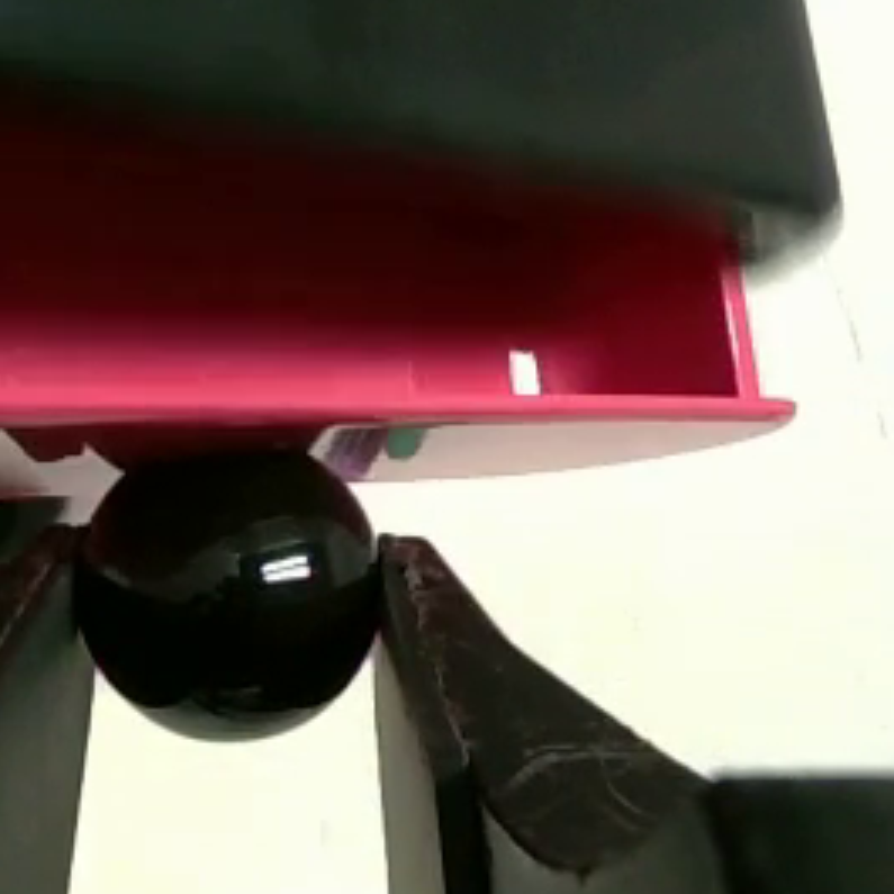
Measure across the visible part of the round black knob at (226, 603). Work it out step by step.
True span ≈ 2.7 cm
Endpoints: (226, 457), (226, 737)
Span in the image = 737 - 457 = 280 px
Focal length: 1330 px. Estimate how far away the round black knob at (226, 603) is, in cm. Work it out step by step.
Depth = focal length · true span / span in the image = 1330 · 2.7 / 280 = 12.8 cm
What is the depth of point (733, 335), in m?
0.175
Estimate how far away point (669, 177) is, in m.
0.141
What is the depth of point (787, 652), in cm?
47.6
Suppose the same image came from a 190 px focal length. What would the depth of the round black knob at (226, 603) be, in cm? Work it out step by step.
Depth = focal length · true span / span in the image = 190 · 2.7 / 280 = 1.8 cm
